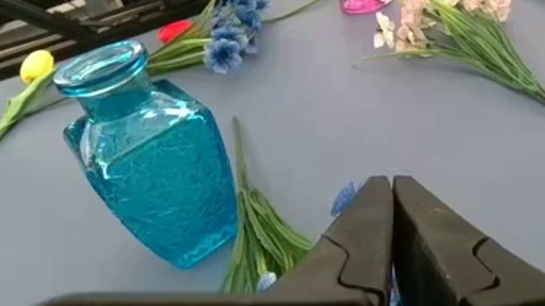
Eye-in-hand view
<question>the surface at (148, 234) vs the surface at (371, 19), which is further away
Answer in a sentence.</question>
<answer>Out of the surface at (148, 234) and the surface at (371, 19), the one further from the camera is the surface at (371, 19).</answer>
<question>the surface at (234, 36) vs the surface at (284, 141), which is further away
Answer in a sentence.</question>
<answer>Out of the surface at (234, 36) and the surface at (284, 141), the one further from the camera is the surface at (234, 36).</answer>
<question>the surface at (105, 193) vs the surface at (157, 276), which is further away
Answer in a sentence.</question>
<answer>Out of the surface at (105, 193) and the surface at (157, 276), the one further from the camera is the surface at (157, 276).</answer>
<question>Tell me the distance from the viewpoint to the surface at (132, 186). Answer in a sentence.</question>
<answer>Relative to the camera, the surface at (132, 186) sits at a depth of 26.1 cm.</answer>
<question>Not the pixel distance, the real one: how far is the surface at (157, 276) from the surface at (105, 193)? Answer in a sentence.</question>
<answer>The straight-line distance between the surface at (157, 276) and the surface at (105, 193) is 8.9 cm.</answer>
